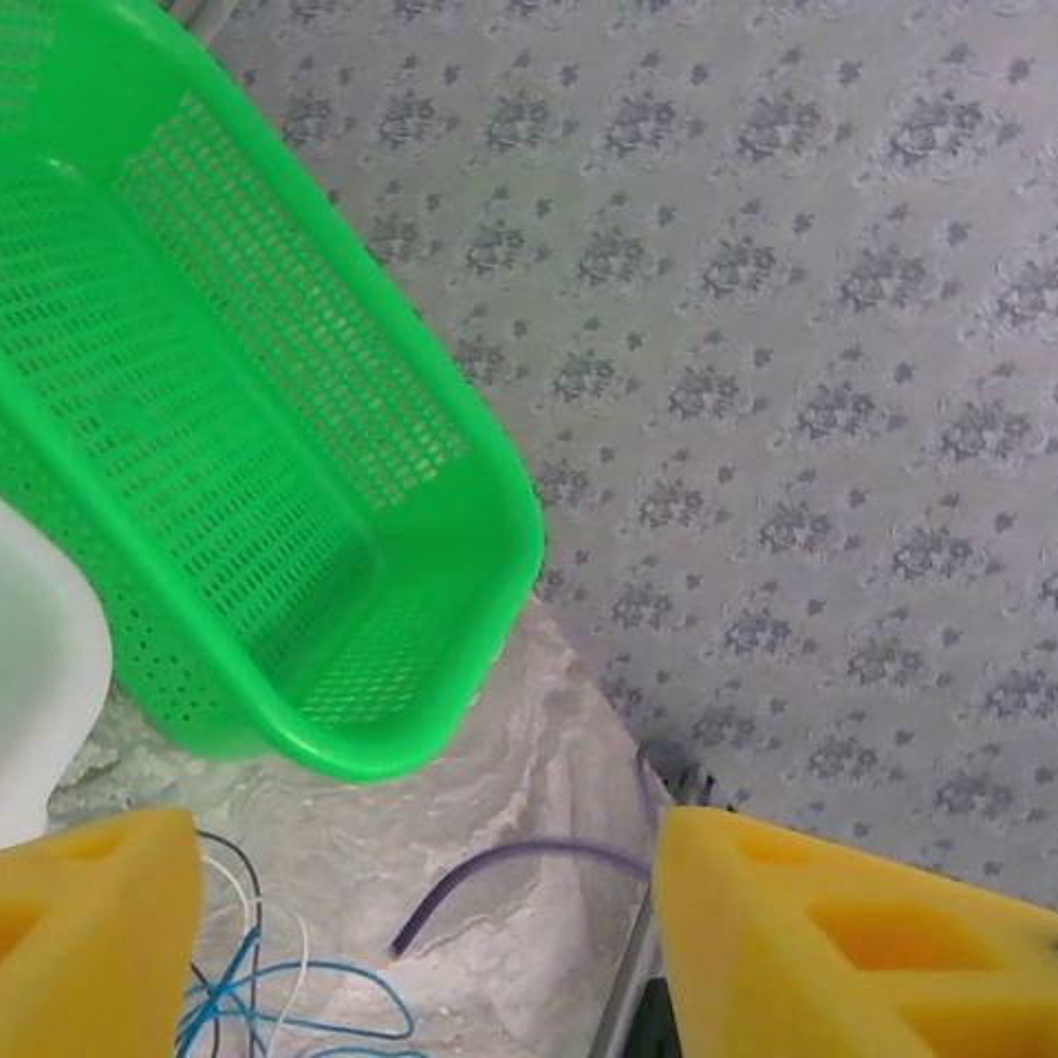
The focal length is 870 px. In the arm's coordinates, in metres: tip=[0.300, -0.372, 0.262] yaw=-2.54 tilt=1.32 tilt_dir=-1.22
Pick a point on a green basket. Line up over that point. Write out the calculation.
Green basket: pixel (362, 739)
Spot straight below the gripper: left of the image
Error right in the image ≈ 0.112 m
Error up in the image ≈ 0.122 m
Image right, in the arm's axes = (cos(yaw), sin(yaw)) = (cos(-2.54), sin(-2.54)) = (-0.824, -0.566)
Image up, in the arm's axes = (-sin(yaw), cos(yaw)) = (0.566, -0.824)
Move = error right · image right + error up · image up = 0.112 · (-0.824, -0.566) + 0.122 · (0.566, -0.824) = (-0.023, -0.164) m
Target = tip + move = (0.300, -0.372) + (-0.023, -0.164) = (0.277, -0.536) m
Distance to move = √((-0.023)² + (-0.164)²) = 0.166 m
Lined up to begin with (within 0.02 m)? 0.166 ≥ 0.02, so no
